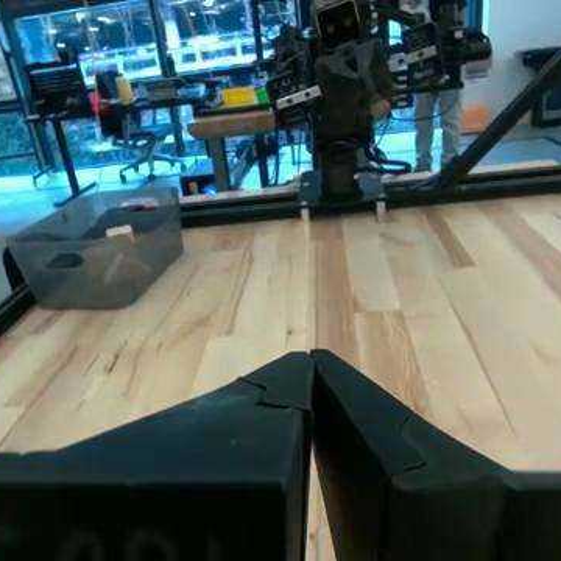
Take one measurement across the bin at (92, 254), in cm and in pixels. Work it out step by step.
Real size ≈ 19.8 cm
Opposite edges: (15, 258), (181, 243)
Size in pixels = √((181 − 15)² + (258 − 243)²) = 167 px
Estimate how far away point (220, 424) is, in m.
0.061
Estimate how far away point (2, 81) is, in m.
4.231
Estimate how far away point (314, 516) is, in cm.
27.6
